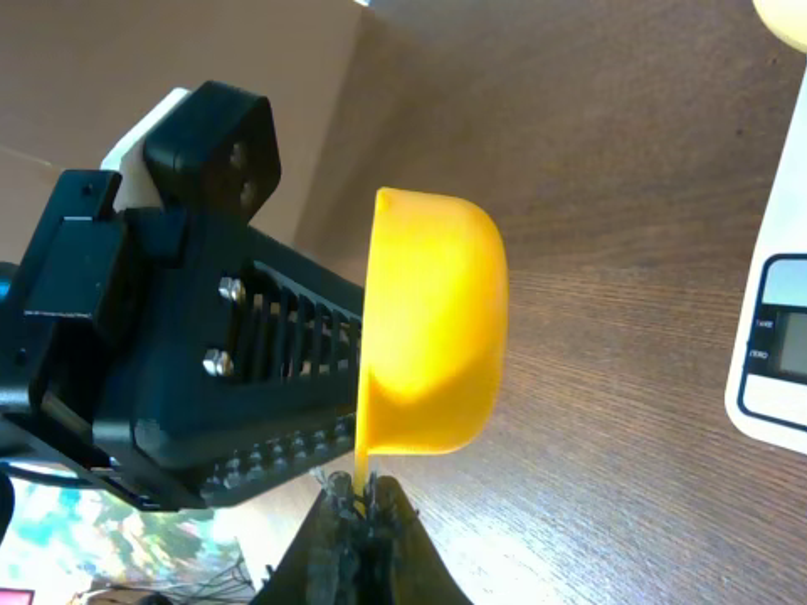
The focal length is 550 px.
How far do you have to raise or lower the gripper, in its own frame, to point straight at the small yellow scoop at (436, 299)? Up: 3 cm
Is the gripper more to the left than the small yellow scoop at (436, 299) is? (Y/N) Y
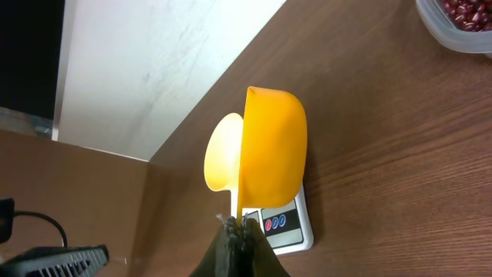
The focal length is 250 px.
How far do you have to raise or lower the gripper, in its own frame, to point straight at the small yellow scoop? Up: 2 cm
